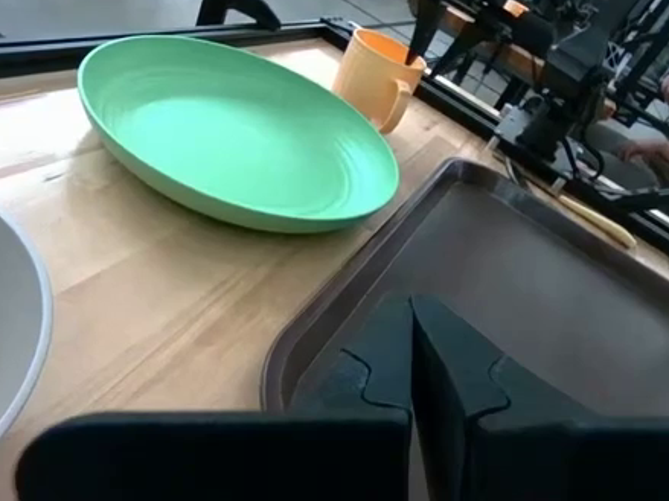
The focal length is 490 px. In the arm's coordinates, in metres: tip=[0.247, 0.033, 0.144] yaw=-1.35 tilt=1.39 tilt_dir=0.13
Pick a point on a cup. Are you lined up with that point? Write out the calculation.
Cup: pixel (377, 81)
Spot straight below the gripper: below the image
Error right in the image ≈ 0.025 m
Error up in the image ≈ 0.435 m
Image right, in the arm's axes = (cos(yaw), sin(yaw)) = (cos(-1.35), sin(-1.35)) = (0.219, -0.976)
Image up, in the arm's axes = (-sin(yaw), cos(yaw)) = (0.976, 0.219)
Move = error right * image right + error up * image up = 0.025 * (0.219, -0.976) + 0.435 * (0.976, 0.219) = (0.430, 0.071) m
Goal = tip + move = (0.247, 0.033) + (0.430, 0.071) = (0.677, 0.104) m
Distance to move = sqrt(0.430^2 + 0.071^2) = 0.436 m
Lined up (within 0.02 m)? 0.436 >= 0.02, so no
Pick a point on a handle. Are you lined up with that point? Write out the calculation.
Handle: pixel (404, 92)
Spot straight below the gripper: below the image
Error right in the image ≈ 0.053 m
Error up in the image ≈ 0.418 m
Image right, in the arm's axes = (cos(yaw), sin(yaw)) = (cos(-1.35), sin(-1.35)) = (0.219, -0.976)
Image up, in the arm's axes = (-sin(yaw), cos(yaw)) = (0.976, 0.219)
Move = error right * image right + error up * image up = 0.053 * (0.219, -0.976) + 0.418 * (0.976, 0.219) = (0.420, 0.040) m
Goal = tip + move = (0.247, 0.033) + (0.420, 0.040) = (0.667, 0.073) m
Distance to move = sqrt(0.420^2 + 0.040^2) = 0.422 m
Lined up (within 0.02 m)? 0.422 >= 0.02, so no
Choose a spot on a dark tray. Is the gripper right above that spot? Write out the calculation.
Dark tray: pixel (595, 323)
Spot straight below the gripper: below the image
Error right in the image ≈ 0.283 m
Error up in the image ≈ 0.260 m
Image right, in the arm's axes = (cos(yaw), sin(yaw)) = (cos(-1.35), sin(-1.35)) = (0.219, -0.976)
Image up, in the arm's axes = (-sin(yaw), cos(yaw)) = (0.976, 0.219)
Move = error right * image right + error up * image up = 0.283 * (0.219, -0.976) + 0.260 * (0.976, 0.219) = (0.316, -0.219) m
Goal = tip + move = (0.247, 0.033) + (0.316, -0.219) = (0.563, -0.186) m
Distance to move = sqrt(0.316^2 + (-0.219)^2) = 0.384 m
Lined up (within 0.02 m)? 0.384 >= 0.02, so no
